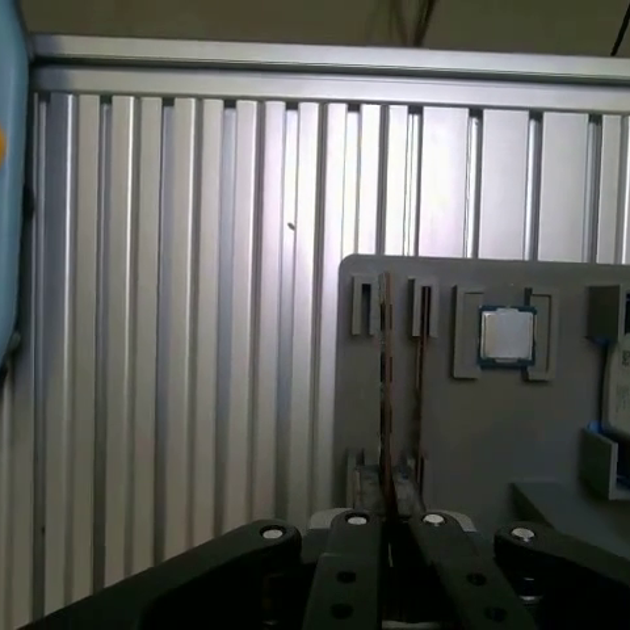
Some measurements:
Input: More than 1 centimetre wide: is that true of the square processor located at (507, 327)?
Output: Yes.
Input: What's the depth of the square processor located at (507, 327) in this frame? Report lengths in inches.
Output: ~12.6 inches.
